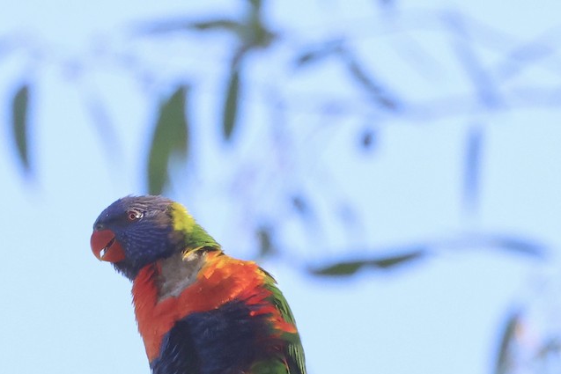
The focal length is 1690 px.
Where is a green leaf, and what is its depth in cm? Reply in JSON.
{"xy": [366, 264], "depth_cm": 111.2}
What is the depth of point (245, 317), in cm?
102.1
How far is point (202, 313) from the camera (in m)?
1.024
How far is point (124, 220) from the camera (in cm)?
115.1
